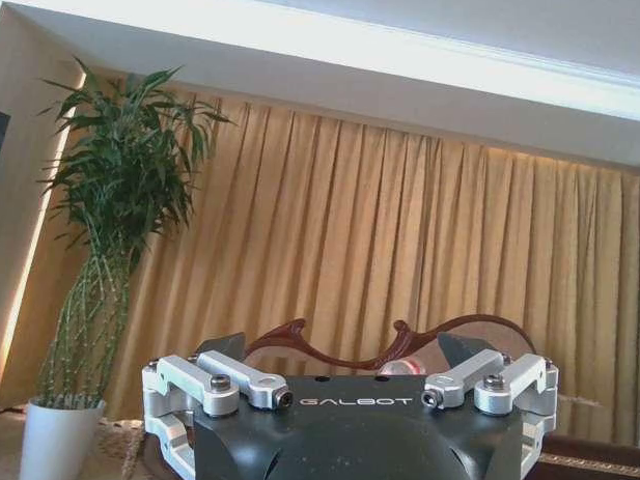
Q1. How far off is the spot at (447, 209) from whoever took this picture? Report lengths in m. Just the number.
A1. 2.94

Q2. distance the spot at (128, 244) and the spot at (50, 113)
Report lengths in m. Just the number.
A2. 1.20

Q3. From where the camera is, is the spot at (566, 72) the more distant one compared to the spot at (179, 133)? Write 1 for yes and 0 for no.
A3. 0

Q4. Identify whichever of the spot at (239, 34) and the spot at (50, 113) lies farther from the camera.
A4. spot at (50, 113)

